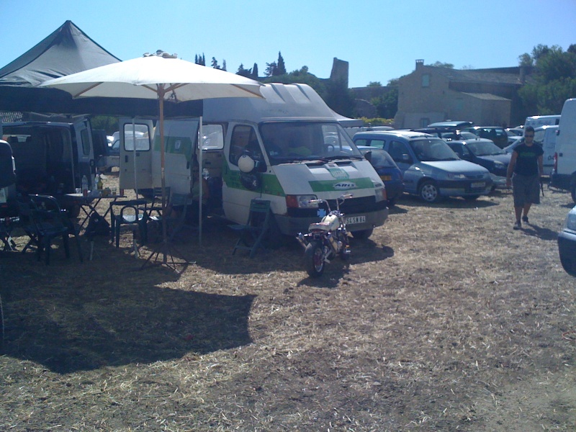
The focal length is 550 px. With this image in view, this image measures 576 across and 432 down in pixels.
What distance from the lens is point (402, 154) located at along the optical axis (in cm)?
1447

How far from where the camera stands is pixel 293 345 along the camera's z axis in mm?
4938

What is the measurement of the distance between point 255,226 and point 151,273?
6.56ft

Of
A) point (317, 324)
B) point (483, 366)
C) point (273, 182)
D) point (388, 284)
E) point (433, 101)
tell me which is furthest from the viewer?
point (433, 101)

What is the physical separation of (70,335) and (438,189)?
1032 centimetres

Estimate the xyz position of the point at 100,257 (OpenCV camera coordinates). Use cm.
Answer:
(-284, 63, 826)

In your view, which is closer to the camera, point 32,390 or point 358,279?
point 32,390

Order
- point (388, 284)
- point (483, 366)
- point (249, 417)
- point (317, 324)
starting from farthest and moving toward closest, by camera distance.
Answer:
1. point (388, 284)
2. point (317, 324)
3. point (483, 366)
4. point (249, 417)

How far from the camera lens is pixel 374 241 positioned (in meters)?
9.28

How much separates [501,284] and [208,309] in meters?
3.60

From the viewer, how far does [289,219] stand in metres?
8.05

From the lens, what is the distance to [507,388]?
4133 millimetres

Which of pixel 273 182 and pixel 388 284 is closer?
pixel 388 284

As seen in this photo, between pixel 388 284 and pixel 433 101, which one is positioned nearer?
pixel 388 284

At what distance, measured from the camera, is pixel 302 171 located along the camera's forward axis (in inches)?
324

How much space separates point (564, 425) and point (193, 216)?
743cm

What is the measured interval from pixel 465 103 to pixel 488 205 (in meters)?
33.7

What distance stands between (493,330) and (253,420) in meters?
2.73

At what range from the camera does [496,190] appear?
15.8 m

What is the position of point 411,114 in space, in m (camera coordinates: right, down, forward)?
(10.93, -8.95, 48.31)

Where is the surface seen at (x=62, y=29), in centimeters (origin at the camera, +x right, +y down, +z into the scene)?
(-464, -383, 1123)

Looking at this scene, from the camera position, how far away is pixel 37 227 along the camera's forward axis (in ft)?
25.1

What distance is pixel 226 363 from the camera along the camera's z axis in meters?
4.57
